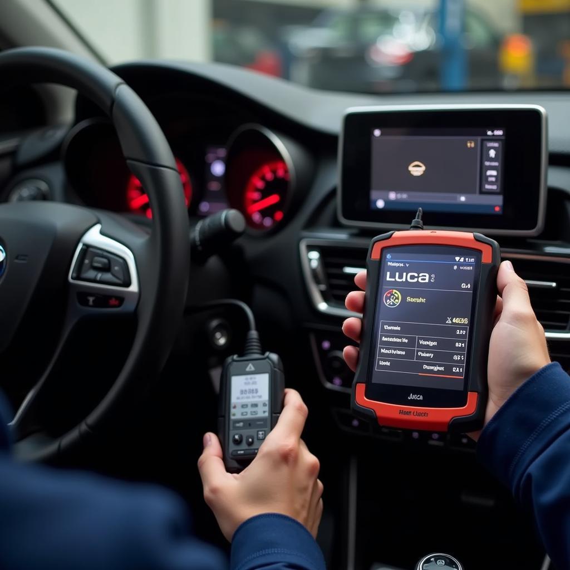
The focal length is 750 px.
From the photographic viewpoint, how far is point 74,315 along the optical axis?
1.28 meters

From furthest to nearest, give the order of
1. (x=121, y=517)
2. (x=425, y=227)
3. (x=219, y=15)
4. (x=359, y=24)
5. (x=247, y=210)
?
(x=219, y=15) → (x=359, y=24) → (x=247, y=210) → (x=425, y=227) → (x=121, y=517)

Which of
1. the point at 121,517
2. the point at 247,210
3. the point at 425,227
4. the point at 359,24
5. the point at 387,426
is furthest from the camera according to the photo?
the point at 359,24

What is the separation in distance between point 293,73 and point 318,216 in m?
8.94

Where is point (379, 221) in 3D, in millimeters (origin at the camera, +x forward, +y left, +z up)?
(1496, -188, 125)

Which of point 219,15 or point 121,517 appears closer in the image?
point 121,517

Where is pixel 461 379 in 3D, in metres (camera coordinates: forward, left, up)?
(1.12, -0.26, -0.14)

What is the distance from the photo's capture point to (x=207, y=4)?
11.7ft

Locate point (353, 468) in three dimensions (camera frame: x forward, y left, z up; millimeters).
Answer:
(1670, -152, -407)

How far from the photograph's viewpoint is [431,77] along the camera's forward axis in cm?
842

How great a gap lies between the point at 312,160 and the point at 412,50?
25.5 ft

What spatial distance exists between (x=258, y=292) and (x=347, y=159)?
372 mm

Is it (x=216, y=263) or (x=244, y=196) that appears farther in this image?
(x=244, y=196)

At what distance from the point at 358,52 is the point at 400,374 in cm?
873

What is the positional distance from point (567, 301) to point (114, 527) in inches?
44.4

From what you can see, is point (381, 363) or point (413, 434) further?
point (413, 434)

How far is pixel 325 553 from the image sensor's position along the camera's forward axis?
1.64 meters

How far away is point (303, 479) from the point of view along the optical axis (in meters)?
1.04

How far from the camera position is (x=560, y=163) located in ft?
4.83

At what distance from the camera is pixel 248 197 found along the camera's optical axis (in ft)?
5.83

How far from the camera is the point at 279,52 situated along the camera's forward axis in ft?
38.3

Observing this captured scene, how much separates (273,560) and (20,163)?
145 centimetres

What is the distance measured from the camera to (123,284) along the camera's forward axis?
1254mm
